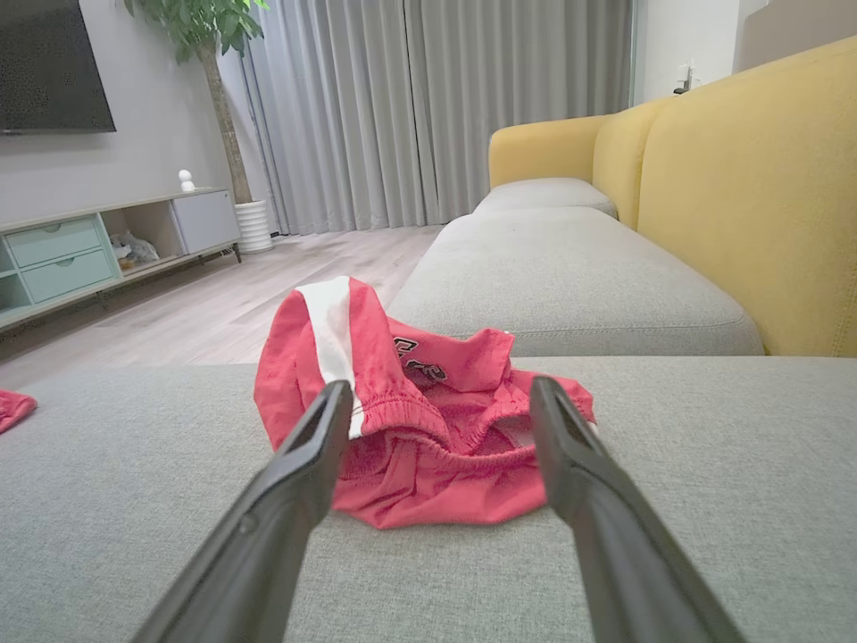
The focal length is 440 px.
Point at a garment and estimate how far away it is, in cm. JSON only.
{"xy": [436, 467], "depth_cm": 25.6}
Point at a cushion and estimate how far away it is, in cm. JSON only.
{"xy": [547, 273], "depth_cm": 73.4}
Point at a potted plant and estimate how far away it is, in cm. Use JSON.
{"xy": [203, 23], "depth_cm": 273.4}
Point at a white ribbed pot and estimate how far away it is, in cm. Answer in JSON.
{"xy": [250, 211], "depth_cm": 315.8}
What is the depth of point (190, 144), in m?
2.974
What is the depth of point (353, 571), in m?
0.223
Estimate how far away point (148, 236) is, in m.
2.555
